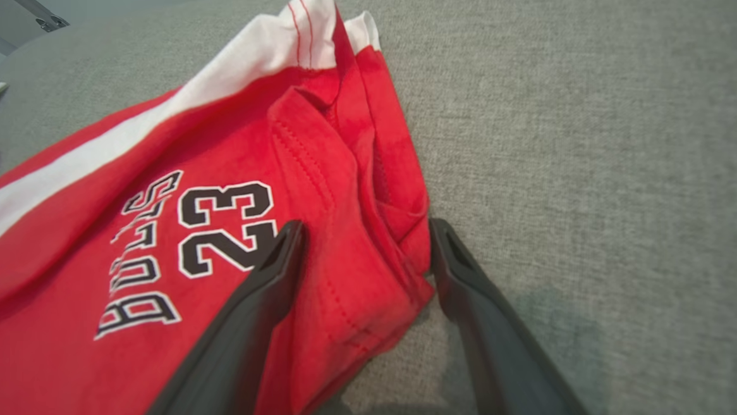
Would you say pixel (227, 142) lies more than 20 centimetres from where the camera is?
no
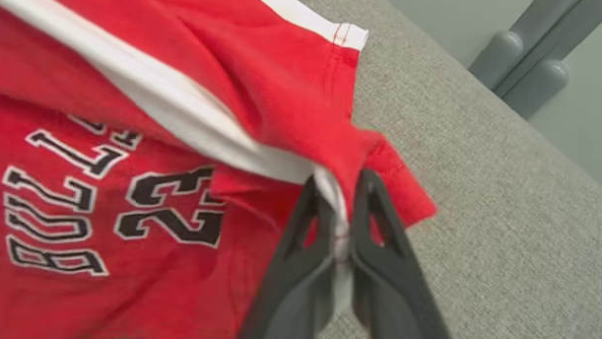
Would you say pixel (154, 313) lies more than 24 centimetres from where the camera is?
no
